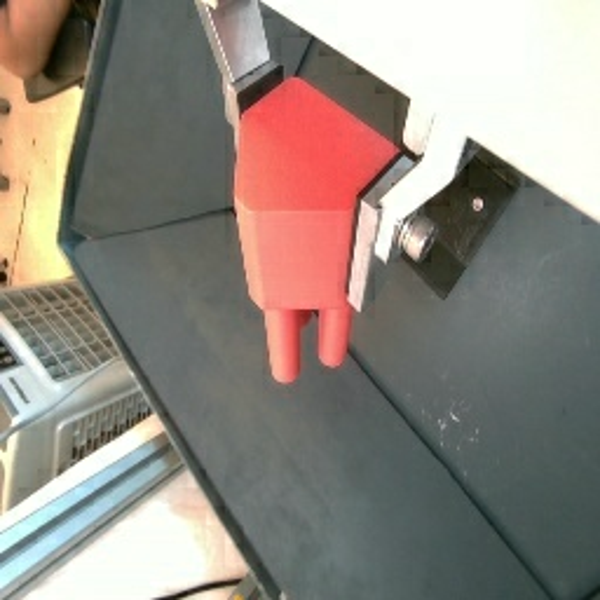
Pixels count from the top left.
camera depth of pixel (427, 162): 9.0 cm
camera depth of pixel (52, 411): 81.9 cm
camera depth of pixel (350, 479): 41.5 cm
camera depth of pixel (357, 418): 43.7 cm
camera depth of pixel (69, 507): 37.5 cm
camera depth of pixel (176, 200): 51.4 cm
